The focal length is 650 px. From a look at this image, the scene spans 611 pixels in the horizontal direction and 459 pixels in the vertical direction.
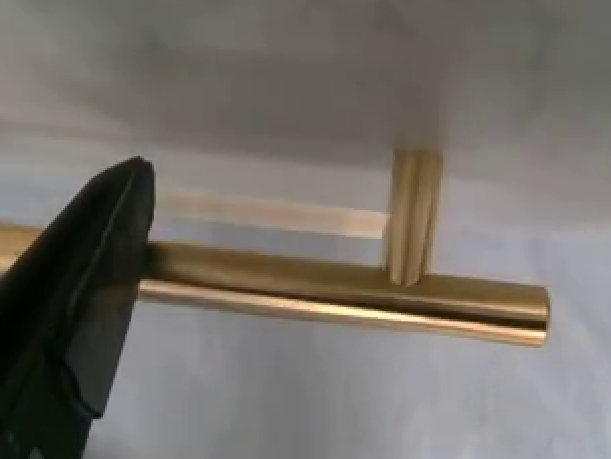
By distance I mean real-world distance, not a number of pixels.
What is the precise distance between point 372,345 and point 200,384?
14.1 centimetres

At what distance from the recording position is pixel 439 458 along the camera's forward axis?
1.667 feet

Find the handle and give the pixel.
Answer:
[303,287]

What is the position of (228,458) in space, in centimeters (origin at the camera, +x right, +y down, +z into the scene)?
(-6.0, 18.2, 52.4)

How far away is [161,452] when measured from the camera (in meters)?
0.530

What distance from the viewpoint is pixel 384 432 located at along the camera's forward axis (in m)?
0.513

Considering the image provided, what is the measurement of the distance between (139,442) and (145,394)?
0.124 ft

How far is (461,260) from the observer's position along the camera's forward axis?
514 millimetres

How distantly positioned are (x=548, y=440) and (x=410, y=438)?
11.0 cm

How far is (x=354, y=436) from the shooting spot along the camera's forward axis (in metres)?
0.515

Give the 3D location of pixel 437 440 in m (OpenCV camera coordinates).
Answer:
(0.106, 0.167, 0.509)

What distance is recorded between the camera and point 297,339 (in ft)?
1.715

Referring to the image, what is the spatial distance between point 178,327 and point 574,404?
0.322 metres

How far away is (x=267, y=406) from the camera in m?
0.523

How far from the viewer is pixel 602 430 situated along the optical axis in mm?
498
